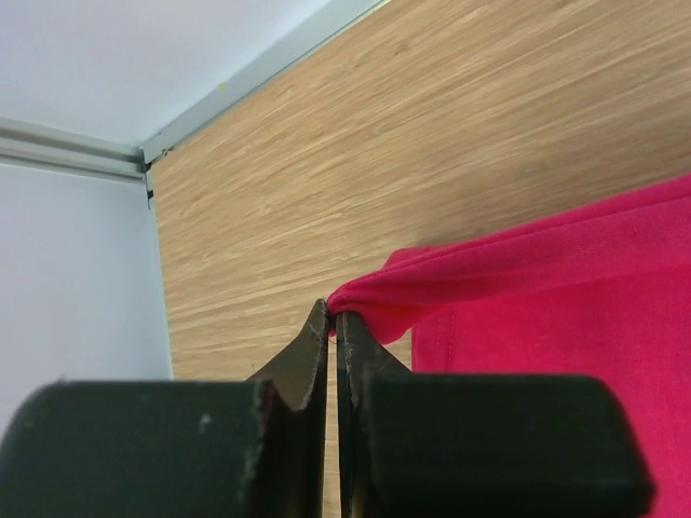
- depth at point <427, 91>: 8.9 inches
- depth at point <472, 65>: 8.3 inches
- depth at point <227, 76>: 13.5 inches
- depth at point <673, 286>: 6.1 inches
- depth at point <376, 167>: 9.6 inches
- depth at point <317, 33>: 10.9 inches
